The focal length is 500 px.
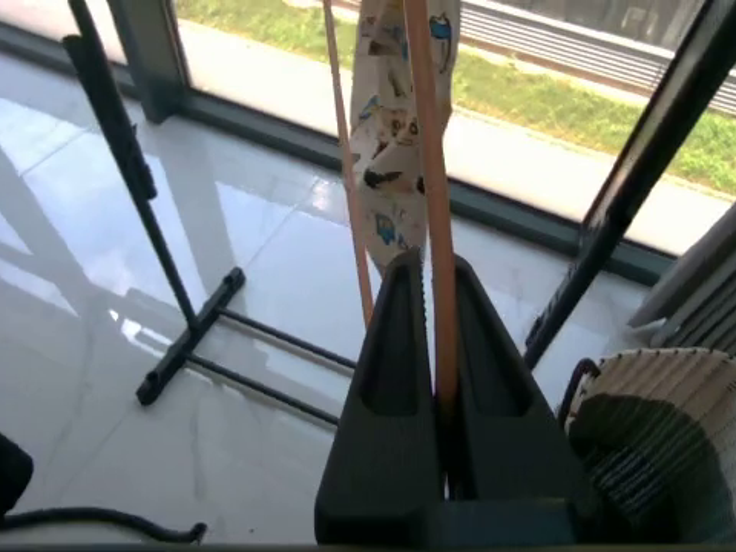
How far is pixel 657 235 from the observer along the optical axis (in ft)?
4.187

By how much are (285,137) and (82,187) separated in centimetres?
60.8

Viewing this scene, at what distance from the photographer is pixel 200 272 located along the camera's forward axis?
4.307ft

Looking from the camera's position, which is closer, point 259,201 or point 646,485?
point 646,485

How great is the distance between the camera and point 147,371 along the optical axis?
1186 millimetres

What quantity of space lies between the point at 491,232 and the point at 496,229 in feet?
0.059

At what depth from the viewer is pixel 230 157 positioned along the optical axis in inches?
59.65

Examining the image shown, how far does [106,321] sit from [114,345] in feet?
0.245

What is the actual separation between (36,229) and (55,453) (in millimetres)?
636

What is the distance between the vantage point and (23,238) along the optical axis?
137.2 cm

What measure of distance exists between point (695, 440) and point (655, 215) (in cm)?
64.2

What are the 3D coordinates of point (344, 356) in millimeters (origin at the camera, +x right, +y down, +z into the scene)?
(-55, 191, 1182)

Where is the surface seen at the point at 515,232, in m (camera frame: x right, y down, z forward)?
(0.407, -0.120, 1.351)

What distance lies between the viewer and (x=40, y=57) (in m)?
1.677

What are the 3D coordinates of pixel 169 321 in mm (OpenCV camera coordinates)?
(-492, 113, 1246)

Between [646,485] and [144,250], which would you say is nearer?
[646,485]

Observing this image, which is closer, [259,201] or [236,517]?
[236,517]

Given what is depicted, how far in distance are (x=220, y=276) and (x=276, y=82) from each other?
587mm

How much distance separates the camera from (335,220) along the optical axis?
1.383 m

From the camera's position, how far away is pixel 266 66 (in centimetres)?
141.1

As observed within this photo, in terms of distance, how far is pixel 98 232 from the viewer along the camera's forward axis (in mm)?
1378
